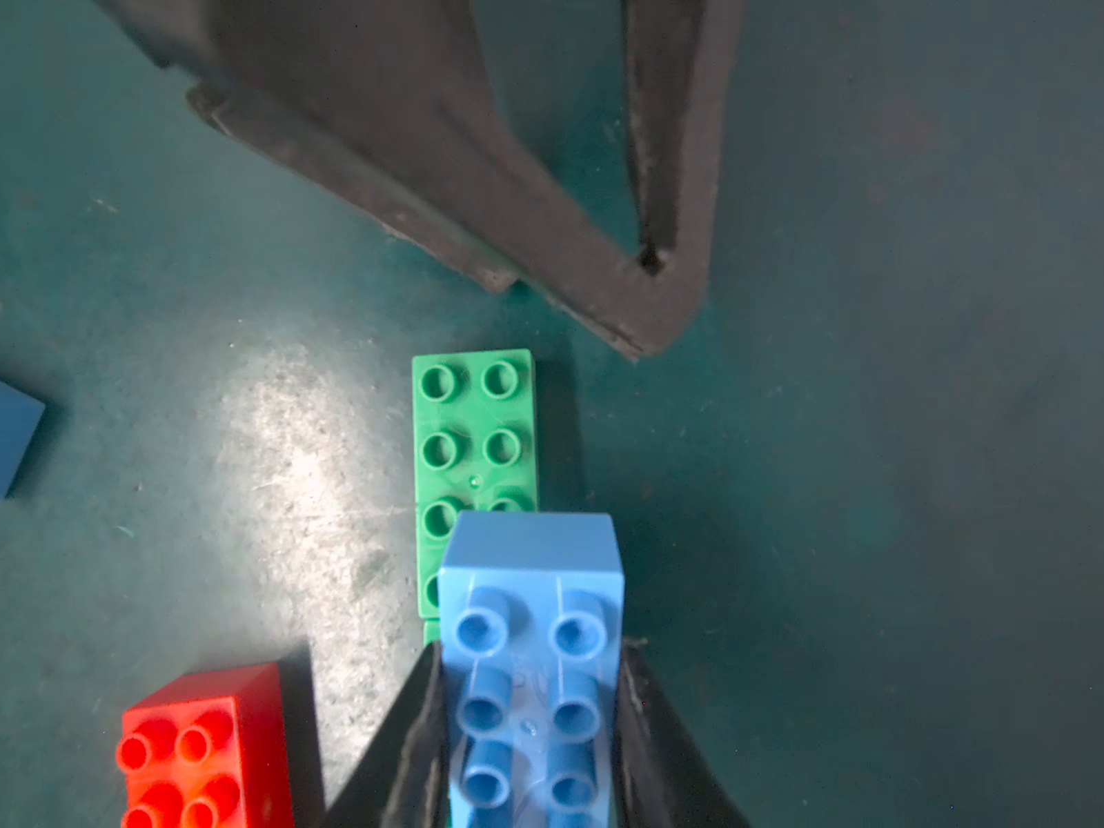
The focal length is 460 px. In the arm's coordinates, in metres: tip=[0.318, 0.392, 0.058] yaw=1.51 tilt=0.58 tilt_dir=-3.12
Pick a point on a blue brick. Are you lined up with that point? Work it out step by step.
Blue brick: at (532, 570)
Going straight down, the gripper lands at: (533, 678)
Offset right in the image: about 0.000 m
Offset up in the image: about 0.024 m
Image right, in the arm's axes = (cos(yaw), sin(yaw)) = (cos(1.51), sin(1.51)) = (0.061, 0.998)
Image up, in the arm's axes = (-sin(yaw), cos(yaw)) = (-0.998, 0.061)
Move = offset right * image right + offset up * image up = 0.000 * (0.061, 0.998) + 0.024 * (-0.998, 0.061) = (-0.024, 0.001) m
New position = tip + move = (0.318, 0.392) + (-0.024, 0.001) = (0.294, 0.393) m
Distance to move = sqrt((-0.024)^2 + 0.001^2) = 0.024 m
Lined up (within 0.02 m)? 0.024 >= 0.02, so no
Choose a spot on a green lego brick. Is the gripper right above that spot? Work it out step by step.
Green lego brick: at (477, 470)
Going straight down, the gripper lands at: (533, 678)
Offset right in the image: about -0.015 m
Offset up in the image: about 0.039 m
Image right, in the arm's axes = (cos(yaw), sin(yaw)) = (cos(1.51), sin(1.51)) = (0.061, 0.998)
Image up, in the arm's axes = (-sin(yaw), cos(yaw)) = (-0.998, 0.061)
Move = offset right * image right + offset up * image up = -0.015 * (0.061, 0.998) + 0.039 * (-0.998, 0.061) = (-0.040, -0.013) m
New position = tip + move = (0.318, 0.392) + (-0.040, -0.013) = (0.278, 0.379) m
Distance to move = sqrt((-0.040)^2 + (-0.013)^2) = 0.042 m
Lined up (within 0.02 m)? 0.042 >= 0.02, so no
